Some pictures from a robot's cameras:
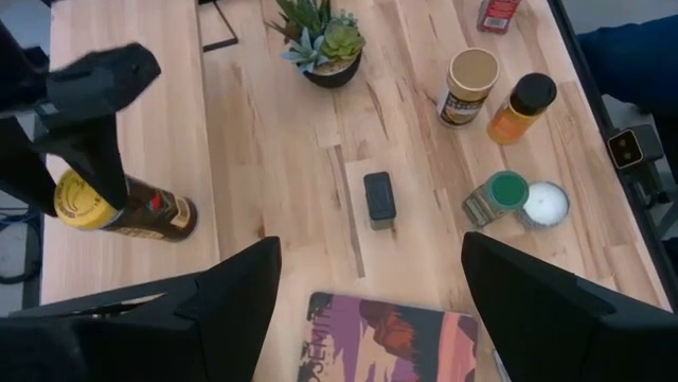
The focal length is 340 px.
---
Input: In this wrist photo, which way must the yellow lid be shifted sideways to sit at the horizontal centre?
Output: right
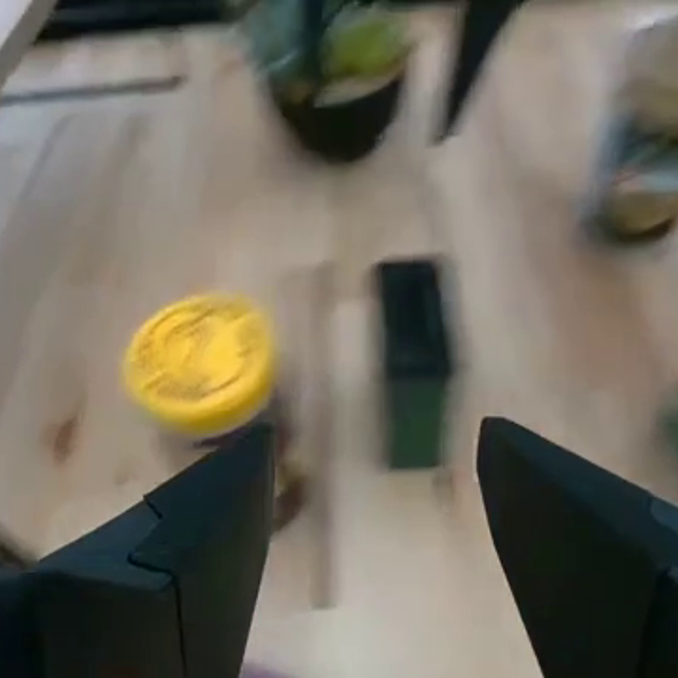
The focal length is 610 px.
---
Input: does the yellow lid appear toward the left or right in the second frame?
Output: left
